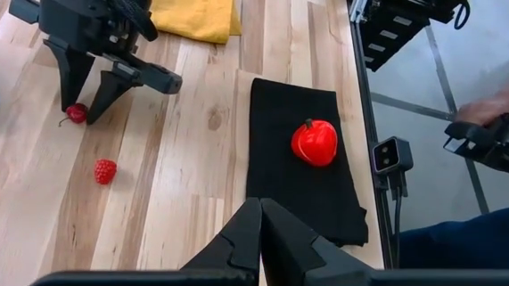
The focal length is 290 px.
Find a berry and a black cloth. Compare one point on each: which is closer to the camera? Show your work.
Berry: at (106, 167), depth ≈ 31.3 cm
Black cloth: at (310, 190), depth ≈ 37.9 cm
Depths: 31.3 < 37.9
Answer: berry
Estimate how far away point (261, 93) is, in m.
0.427
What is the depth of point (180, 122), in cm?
38.2
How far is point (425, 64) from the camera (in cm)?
220.6
